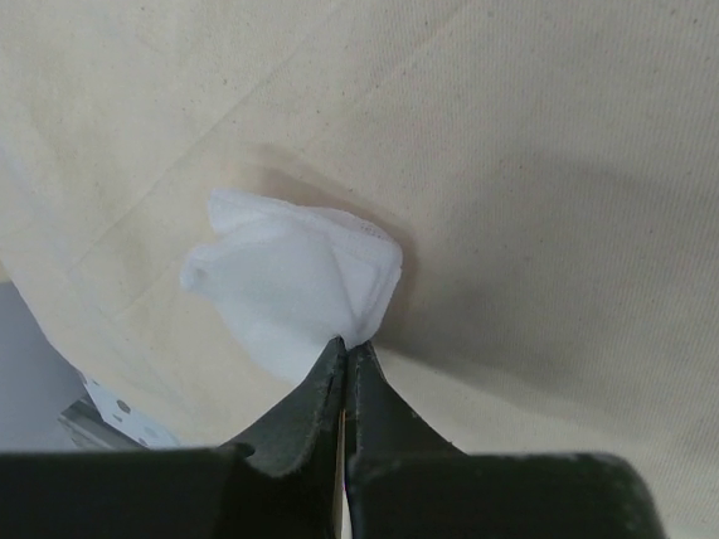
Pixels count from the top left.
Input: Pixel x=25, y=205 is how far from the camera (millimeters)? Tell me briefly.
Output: Depth: 224 mm.
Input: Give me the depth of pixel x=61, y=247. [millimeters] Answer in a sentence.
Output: I'd say 232 mm.
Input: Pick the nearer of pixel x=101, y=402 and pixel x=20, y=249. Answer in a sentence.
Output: Pixel x=20, y=249 is the nearer one.
